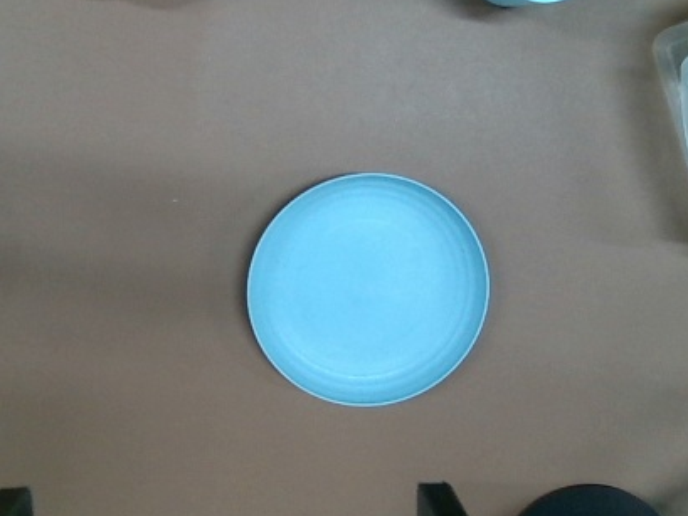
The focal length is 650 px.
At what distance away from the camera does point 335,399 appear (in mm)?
573

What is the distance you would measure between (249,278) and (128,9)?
0.238 metres

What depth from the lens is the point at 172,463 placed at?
0.585 meters

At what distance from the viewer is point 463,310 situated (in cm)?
57.3

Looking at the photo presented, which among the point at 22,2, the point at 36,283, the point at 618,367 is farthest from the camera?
the point at 618,367

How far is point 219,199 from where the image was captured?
54.1cm

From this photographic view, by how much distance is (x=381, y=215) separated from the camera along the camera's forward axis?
55.3 centimetres

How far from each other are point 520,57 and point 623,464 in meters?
0.381

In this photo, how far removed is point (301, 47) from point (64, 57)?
0.193m

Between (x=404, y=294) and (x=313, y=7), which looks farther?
(x=404, y=294)

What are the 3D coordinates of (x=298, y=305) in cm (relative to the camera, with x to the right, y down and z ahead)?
(-4.0, 4.0, 56.0)

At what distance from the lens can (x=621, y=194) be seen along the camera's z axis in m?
0.575

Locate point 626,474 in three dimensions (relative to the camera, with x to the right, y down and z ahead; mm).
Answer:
(259, 201, 631)

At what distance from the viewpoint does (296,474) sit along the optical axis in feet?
1.968

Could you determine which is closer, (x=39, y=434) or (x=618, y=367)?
(x=39, y=434)

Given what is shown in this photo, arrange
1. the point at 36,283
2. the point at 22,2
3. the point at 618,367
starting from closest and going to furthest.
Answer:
the point at 22,2 → the point at 36,283 → the point at 618,367

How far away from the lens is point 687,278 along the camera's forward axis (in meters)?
0.596

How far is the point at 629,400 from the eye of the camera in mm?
616

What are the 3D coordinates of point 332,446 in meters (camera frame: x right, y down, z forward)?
(-0.012, 0.172, 0.597)

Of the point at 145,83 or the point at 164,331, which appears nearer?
the point at 145,83

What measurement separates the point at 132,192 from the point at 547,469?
1.481 feet

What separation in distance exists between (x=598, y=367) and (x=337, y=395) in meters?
0.235

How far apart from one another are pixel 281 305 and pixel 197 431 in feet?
0.471
